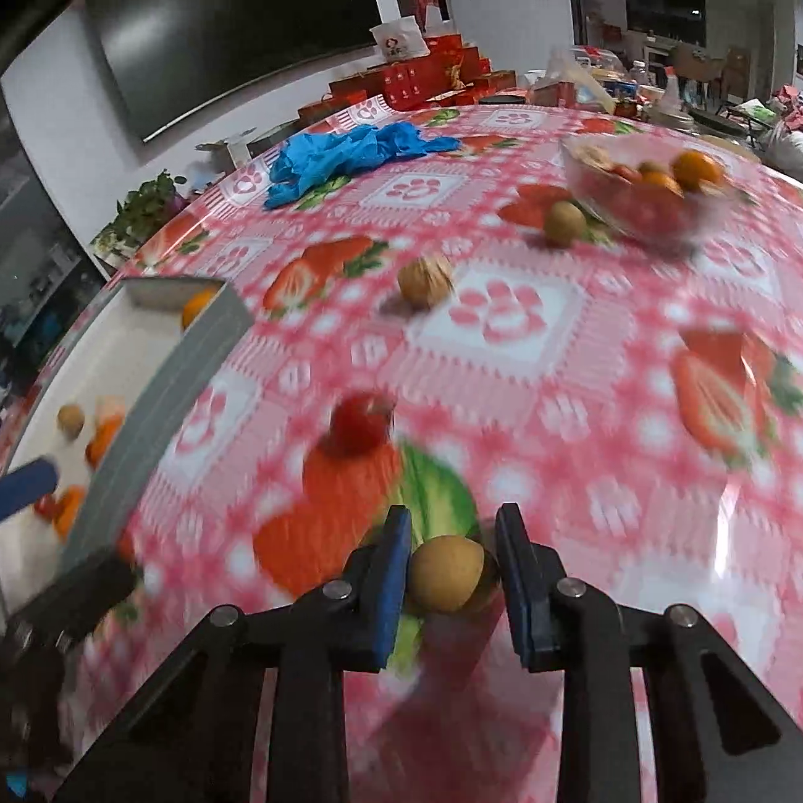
### Relative to where the small tan fruit at <445, 572> is, is the walnut farther from the lens or closer to it?
farther

### Where the red fruit at <362, 424> currently is, that's where the small tan fruit at <445, 572> should go; what's the move in the camera's left/right, up/down and forward/back directions?
32 millimeters to the left, 41 millimeters up, 42 millimeters forward

### Is the walnut too wide to fit between the fingers when they open to 10 millimeters?
yes

### Which way, up or down in the image, would the walnut have to slide to end up at the red fruit at <362, 424>?
down

